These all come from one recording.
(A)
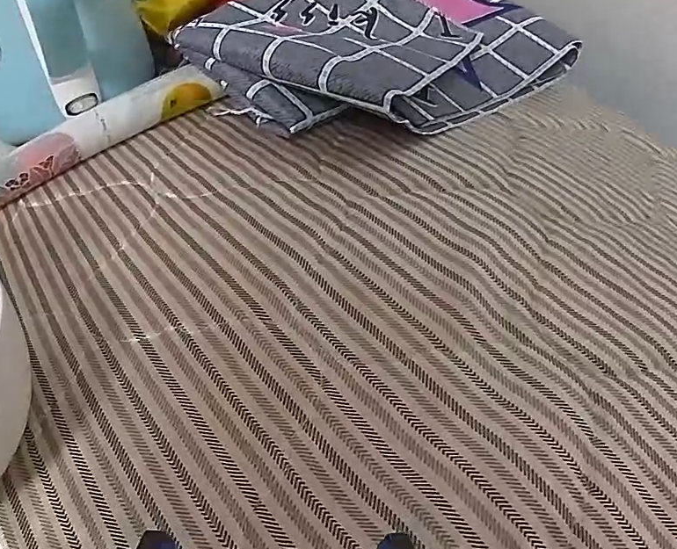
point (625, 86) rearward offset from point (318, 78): 17.9 centimetres
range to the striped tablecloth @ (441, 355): 21.1 centimetres
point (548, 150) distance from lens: 32.8 centimetres
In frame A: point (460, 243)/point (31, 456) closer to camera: Point (31, 456)
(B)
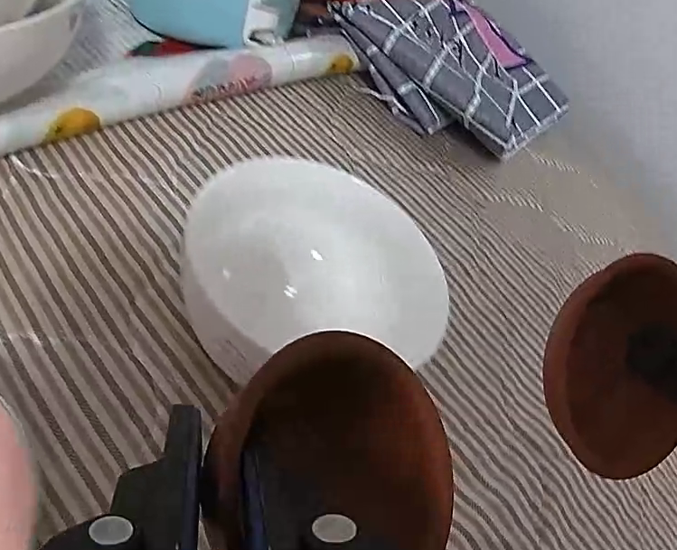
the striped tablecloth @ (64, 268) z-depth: 24.6 centimetres
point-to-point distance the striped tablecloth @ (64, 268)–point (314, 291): 12.5 centimetres
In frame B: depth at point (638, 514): 30.5 centimetres
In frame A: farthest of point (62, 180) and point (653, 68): Point (653, 68)
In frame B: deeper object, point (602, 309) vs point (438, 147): Point (438, 147)
